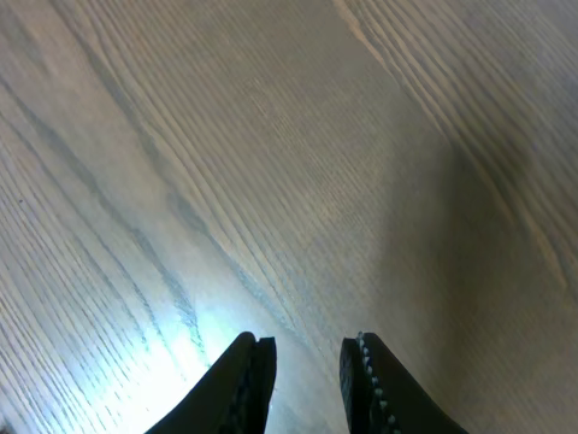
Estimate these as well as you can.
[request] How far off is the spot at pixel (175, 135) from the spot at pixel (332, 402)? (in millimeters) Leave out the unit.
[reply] 232
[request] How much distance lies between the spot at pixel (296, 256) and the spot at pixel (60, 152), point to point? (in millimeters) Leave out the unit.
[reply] 202
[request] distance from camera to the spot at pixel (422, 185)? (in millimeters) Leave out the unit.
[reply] 299
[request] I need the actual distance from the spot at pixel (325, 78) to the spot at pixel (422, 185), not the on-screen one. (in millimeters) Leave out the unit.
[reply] 115
